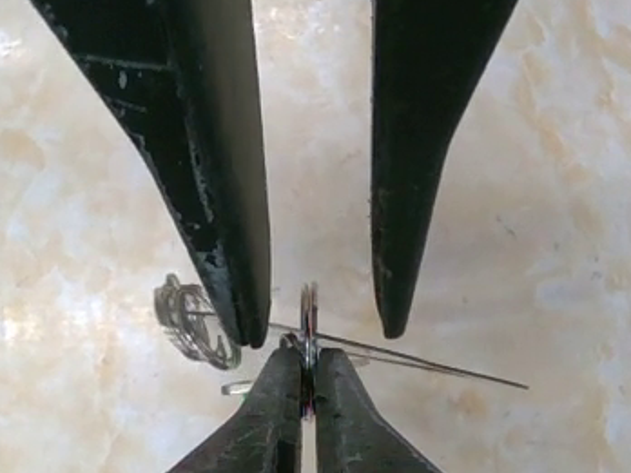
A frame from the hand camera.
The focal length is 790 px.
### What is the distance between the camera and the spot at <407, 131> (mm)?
83 millimetres

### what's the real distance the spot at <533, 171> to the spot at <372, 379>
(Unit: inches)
4.3 inches

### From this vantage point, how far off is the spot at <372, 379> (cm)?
31.2 centimetres

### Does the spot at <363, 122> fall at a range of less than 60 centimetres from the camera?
yes

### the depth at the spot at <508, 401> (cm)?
30.9 centimetres

